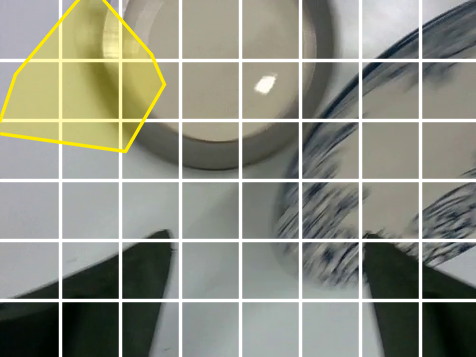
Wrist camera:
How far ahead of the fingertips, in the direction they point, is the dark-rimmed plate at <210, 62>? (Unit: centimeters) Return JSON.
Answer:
{"value_cm": 25}
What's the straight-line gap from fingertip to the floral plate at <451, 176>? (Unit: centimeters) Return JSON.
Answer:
{"value_cm": 14}
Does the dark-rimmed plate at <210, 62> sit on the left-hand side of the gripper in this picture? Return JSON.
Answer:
{"value": true}
